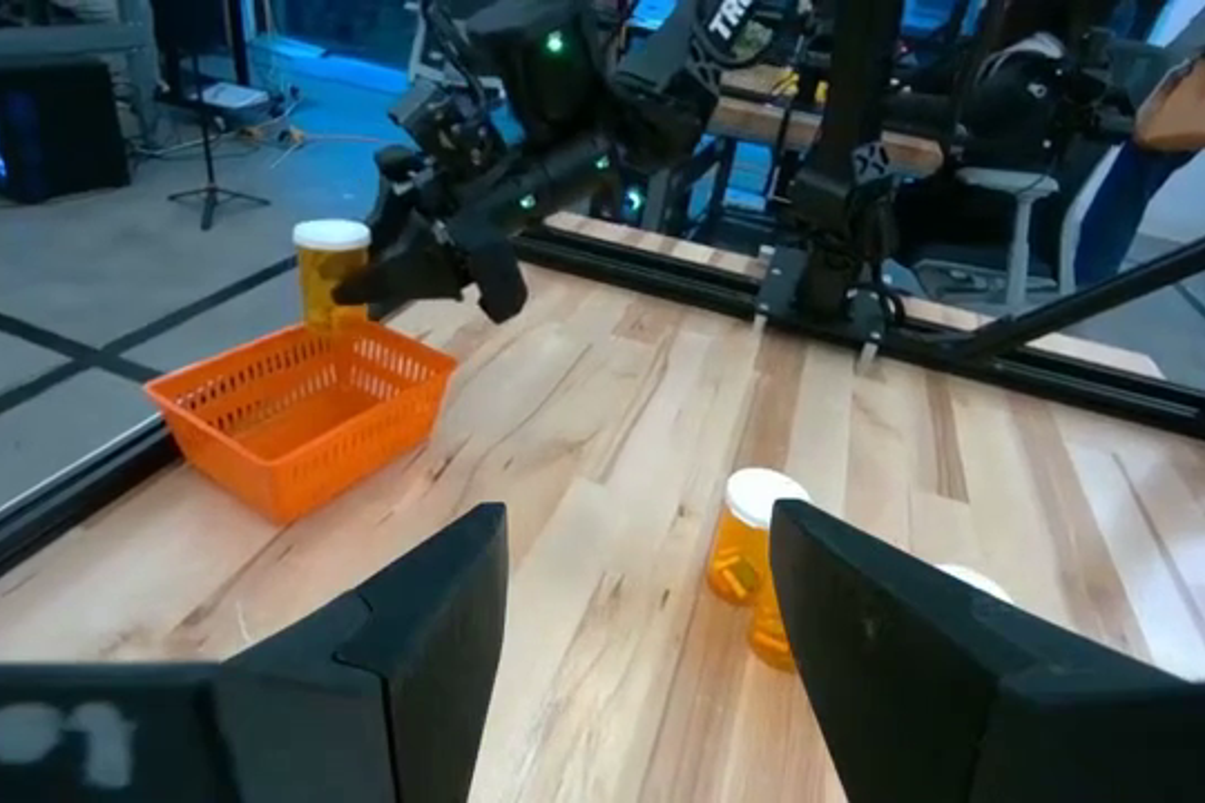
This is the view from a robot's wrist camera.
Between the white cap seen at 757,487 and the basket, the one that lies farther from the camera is the basket.
